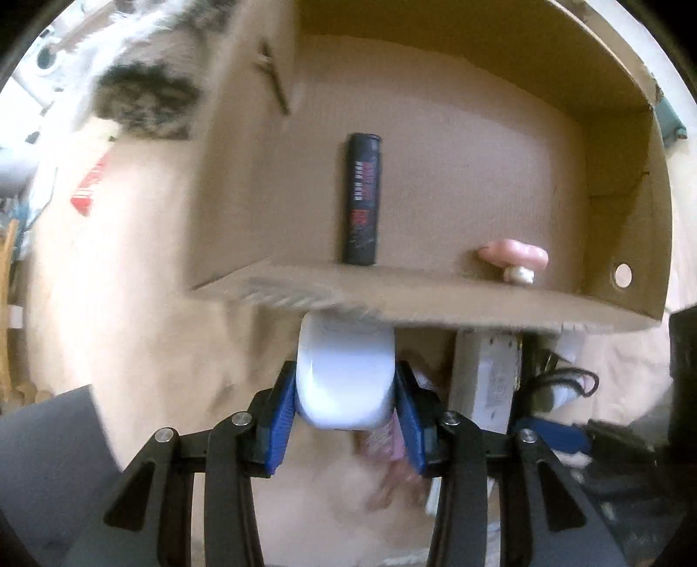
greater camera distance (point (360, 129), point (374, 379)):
Point (360, 129).
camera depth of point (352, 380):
0.100 meters.
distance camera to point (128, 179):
0.146 meters.
